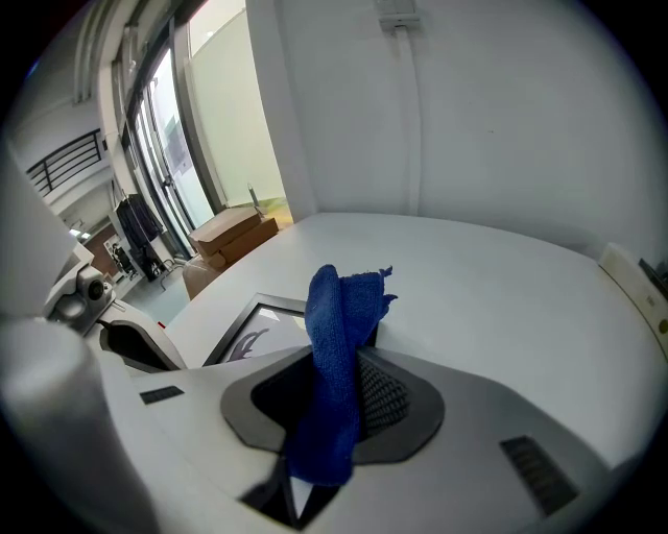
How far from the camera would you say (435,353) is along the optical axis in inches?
4.30

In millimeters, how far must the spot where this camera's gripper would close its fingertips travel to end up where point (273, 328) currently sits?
70

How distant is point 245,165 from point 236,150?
11.6 centimetres

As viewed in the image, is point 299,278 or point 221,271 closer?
point 299,278

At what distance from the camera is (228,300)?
0.680 feet

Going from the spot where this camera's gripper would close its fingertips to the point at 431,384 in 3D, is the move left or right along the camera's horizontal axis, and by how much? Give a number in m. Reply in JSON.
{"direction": "right", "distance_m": 0.046}

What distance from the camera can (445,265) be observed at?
18.9 centimetres

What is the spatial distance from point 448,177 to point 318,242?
0.321 m

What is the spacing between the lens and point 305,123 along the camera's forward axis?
0.308 metres

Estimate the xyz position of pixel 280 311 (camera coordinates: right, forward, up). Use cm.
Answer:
(-6.0, 16.6, -4.8)

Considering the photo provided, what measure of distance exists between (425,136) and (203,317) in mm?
522

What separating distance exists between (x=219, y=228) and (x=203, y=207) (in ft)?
4.118

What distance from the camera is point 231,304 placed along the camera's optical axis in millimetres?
201

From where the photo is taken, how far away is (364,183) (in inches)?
14.33

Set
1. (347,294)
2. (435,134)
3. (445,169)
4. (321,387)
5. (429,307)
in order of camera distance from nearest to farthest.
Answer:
1. (321,387)
2. (347,294)
3. (429,307)
4. (435,134)
5. (445,169)

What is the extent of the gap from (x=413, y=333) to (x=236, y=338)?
177mm

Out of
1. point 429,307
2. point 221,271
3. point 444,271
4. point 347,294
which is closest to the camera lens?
point 347,294

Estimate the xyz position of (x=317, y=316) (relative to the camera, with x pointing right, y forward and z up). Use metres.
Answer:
(-0.011, 0.102, -0.032)

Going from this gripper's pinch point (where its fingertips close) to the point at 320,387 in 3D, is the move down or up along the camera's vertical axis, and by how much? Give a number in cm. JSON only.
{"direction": "down", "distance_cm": 1.7}

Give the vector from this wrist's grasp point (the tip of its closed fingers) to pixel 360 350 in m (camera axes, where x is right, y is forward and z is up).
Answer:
(0.023, -0.017, 0.002)

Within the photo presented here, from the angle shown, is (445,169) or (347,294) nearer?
(347,294)

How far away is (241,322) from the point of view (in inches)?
6.14

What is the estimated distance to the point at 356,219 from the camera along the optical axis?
0.363m

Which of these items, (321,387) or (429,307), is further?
(429,307)

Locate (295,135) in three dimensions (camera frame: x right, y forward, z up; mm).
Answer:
(-98, 326, 339)

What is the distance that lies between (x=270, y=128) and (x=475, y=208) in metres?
0.553

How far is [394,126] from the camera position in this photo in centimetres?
25.9
